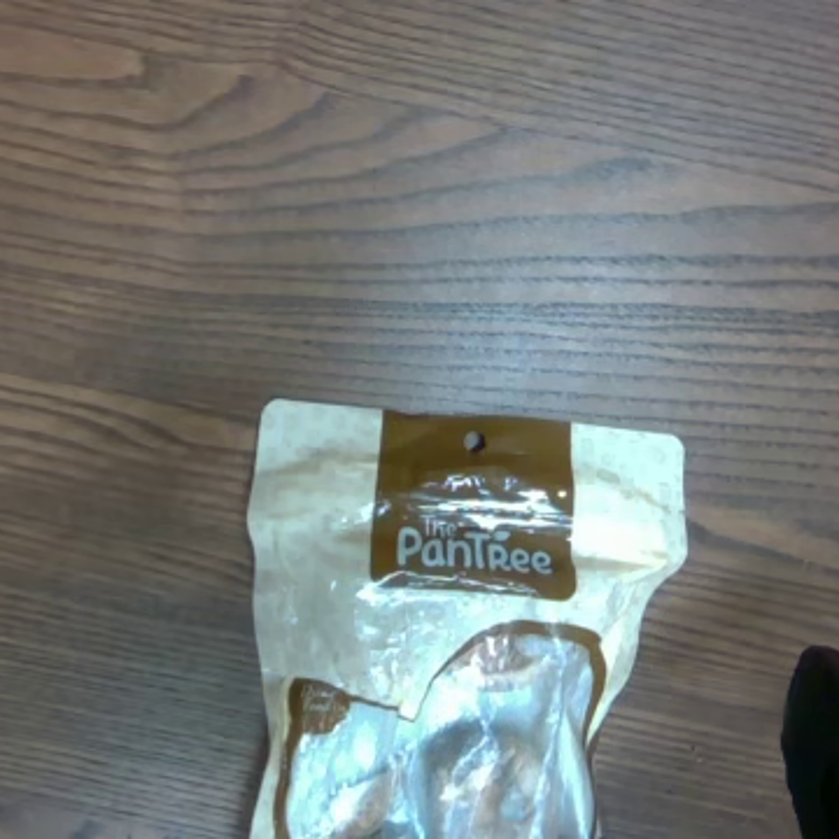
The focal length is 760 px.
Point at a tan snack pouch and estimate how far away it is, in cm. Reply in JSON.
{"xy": [469, 537], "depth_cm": 26.0}
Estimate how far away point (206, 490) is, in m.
0.278
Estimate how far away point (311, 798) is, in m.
0.271
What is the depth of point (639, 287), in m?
0.276
